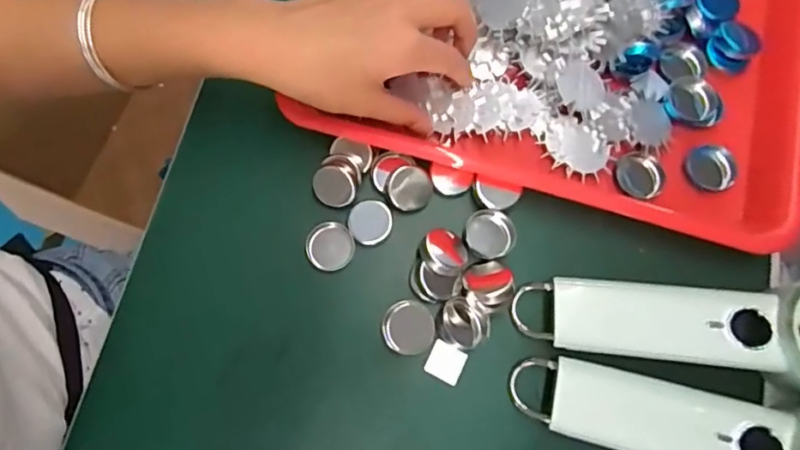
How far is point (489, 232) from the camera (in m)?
0.35
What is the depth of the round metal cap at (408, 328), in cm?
34.2
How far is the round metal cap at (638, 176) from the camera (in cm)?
36.9
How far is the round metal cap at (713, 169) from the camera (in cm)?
36.7
